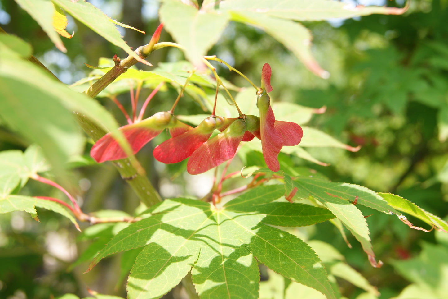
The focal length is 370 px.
The red seed wing seen at <114, 147> sits 3.7 inches from the camera.
The green maple leaf seen at <220, 246> sits 4.1 inches from the camera.
In camera coordinates, pixel <46, 14> has a depth of 2.9 inches.
